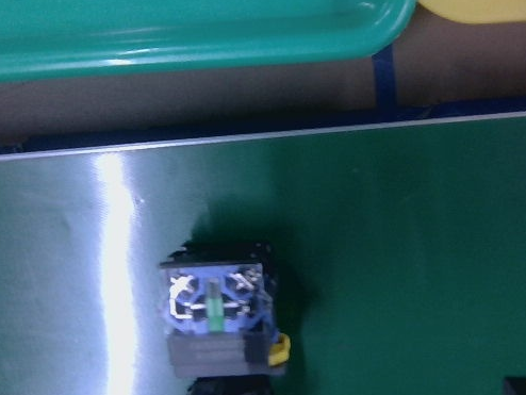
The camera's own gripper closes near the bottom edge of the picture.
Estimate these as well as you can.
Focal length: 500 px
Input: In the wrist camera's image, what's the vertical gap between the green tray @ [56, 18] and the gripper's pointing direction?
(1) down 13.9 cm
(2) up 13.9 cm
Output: (2) up 13.9 cm
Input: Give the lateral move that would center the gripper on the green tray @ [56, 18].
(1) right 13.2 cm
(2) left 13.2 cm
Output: (2) left 13.2 cm
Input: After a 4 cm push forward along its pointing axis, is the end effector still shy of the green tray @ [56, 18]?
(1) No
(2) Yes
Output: (2) Yes
